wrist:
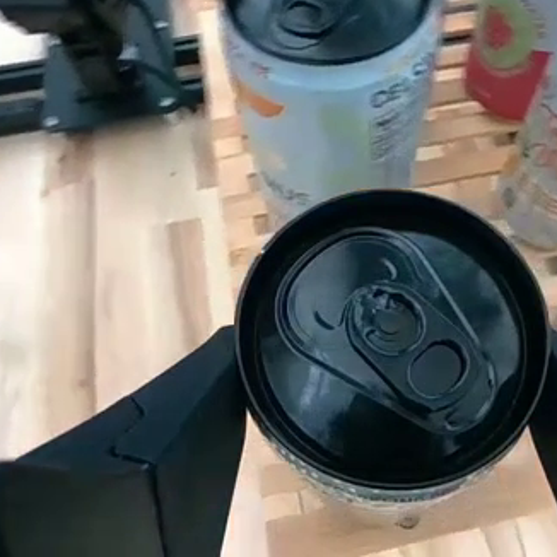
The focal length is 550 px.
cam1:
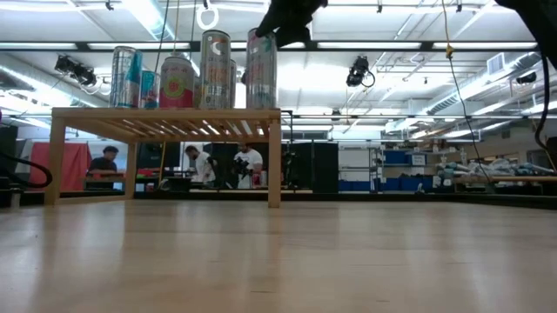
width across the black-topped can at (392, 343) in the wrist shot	5.2 cm
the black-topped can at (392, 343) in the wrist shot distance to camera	9.2 cm
